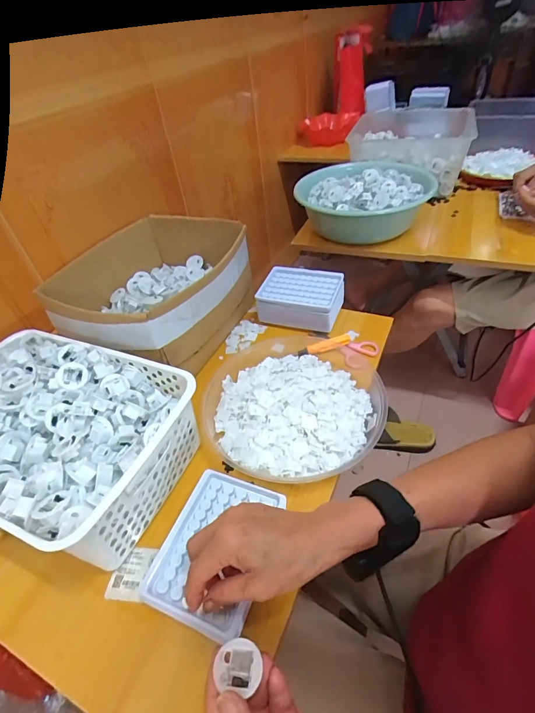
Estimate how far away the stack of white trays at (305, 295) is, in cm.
64.5
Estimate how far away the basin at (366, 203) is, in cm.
84.0
